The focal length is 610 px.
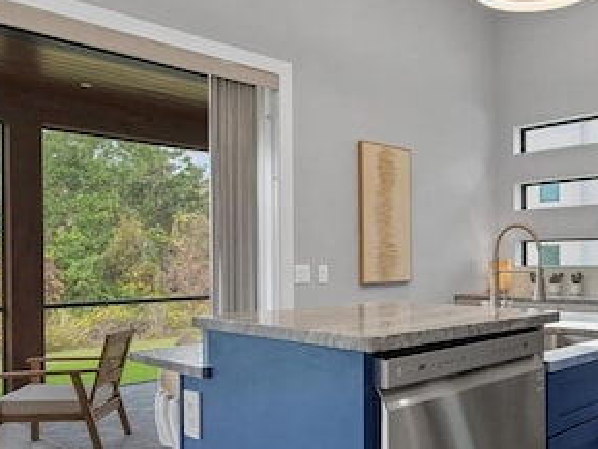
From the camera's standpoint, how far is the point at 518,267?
5.07 meters

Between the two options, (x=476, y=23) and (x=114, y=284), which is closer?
(x=476, y=23)

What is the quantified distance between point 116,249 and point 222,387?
20.2ft

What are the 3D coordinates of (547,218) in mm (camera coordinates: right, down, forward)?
(2125, -61, 4896)

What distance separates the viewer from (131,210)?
7619 millimetres

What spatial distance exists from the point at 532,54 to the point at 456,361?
4.53m

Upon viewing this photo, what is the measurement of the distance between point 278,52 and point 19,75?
2.81 metres

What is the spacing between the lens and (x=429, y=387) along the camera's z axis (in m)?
1.26

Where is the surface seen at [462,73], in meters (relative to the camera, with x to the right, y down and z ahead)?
(1.41, -1.28, 5.12)

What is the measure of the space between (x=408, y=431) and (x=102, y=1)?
9.08ft

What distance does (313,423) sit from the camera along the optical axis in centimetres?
128

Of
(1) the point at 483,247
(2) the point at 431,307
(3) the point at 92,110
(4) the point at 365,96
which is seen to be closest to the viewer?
(2) the point at 431,307

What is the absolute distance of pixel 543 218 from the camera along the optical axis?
492cm

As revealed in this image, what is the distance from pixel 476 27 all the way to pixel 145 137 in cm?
371

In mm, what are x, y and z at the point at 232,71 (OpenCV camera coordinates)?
(-335, -851, 3668)

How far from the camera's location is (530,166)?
5.08 metres

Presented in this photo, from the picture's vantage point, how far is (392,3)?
4590mm

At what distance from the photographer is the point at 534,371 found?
1.48 m

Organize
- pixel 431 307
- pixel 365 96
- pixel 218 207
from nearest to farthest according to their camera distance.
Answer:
pixel 431 307 → pixel 218 207 → pixel 365 96

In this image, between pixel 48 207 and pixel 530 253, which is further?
pixel 48 207

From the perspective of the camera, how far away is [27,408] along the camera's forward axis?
3941mm

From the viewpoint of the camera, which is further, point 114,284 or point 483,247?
point 114,284

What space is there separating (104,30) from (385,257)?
2.21 metres
